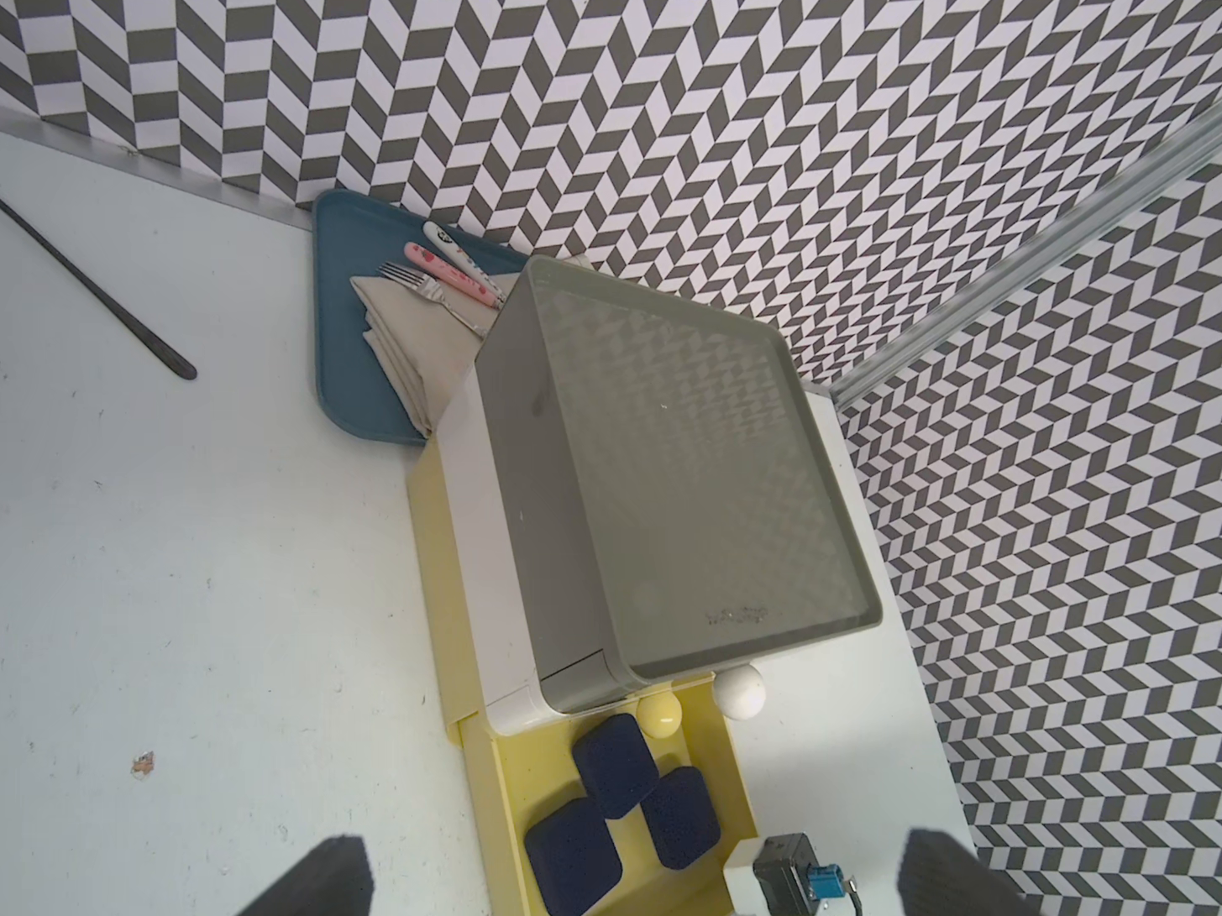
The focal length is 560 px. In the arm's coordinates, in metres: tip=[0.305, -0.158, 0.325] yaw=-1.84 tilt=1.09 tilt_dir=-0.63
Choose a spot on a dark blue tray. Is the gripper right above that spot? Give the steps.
Dark blue tray: pixel (346, 338)
Where the gripper would land: (302, 863)
Gap right in the picture ≈ -0.051 m (measured parallel to the ground, though from here the point appears right of the landing spot)
Gap up in the picture ≈ 0.334 m
Picture right, in the arm's axes = (cos(yaw), sin(yaw)) = (cos(-1.84), sin(-1.84)) = (-0.266, -0.964)
Picture up, in the arm's axes = (-sin(yaw), cos(yaw)) = (0.964, -0.266)
Move = gap right · picture right + gap up · picture up = -0.051 · (-0.266, -0.964) + 0.334 · (0.964, -0.266) = (0.336, -0.040) m
Goal = tip + move = (0.305, -0.158) + (0.336, -0.040) = (0.641, -0.198) m
Length of the move = √(0.336² + (-0.040)²) = 0.338 m
Lined up (within 0.02 m)? 0.338 ≥ 0.02, so no
